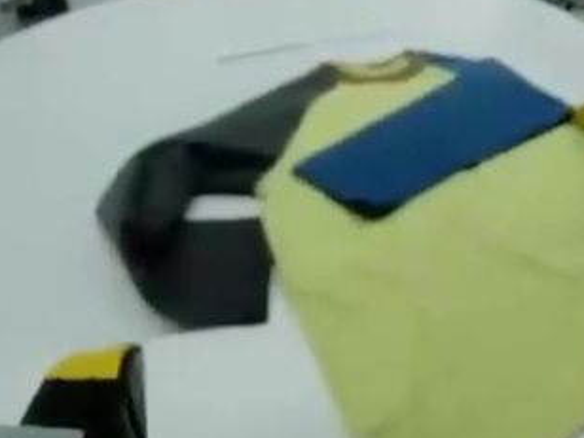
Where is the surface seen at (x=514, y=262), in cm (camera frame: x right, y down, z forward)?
(14.8, 3.2, 24.2)

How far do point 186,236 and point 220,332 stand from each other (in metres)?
0.085

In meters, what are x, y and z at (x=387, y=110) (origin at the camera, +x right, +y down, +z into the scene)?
(0.092, -0.106, 0.377)

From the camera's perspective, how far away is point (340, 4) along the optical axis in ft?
2.148

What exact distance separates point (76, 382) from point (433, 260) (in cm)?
22.5

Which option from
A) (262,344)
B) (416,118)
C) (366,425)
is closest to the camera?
(366,425)

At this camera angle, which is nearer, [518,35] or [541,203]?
[541,203]

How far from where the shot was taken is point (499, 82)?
406 mm

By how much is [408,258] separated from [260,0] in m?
0.649

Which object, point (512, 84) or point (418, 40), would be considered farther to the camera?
point (418, 40)

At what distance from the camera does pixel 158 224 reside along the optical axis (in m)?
0.283

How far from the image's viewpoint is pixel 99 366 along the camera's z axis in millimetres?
90

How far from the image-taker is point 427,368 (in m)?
0.203

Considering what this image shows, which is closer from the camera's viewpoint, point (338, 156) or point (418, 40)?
point (338, 156)

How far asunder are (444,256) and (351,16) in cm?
49.7

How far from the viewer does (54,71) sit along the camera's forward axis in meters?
0.576

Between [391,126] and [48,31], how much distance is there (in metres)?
0.900

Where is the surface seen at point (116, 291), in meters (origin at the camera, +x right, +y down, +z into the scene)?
(-0.125, 0.052, 0.262)

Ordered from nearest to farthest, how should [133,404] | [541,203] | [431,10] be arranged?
[133,404] → [541,203] → [431,10]

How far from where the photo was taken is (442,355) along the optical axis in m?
0.207

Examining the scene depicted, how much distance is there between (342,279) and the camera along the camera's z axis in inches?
9.96

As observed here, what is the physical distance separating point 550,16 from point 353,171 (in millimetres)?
669

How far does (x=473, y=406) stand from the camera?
183 mm
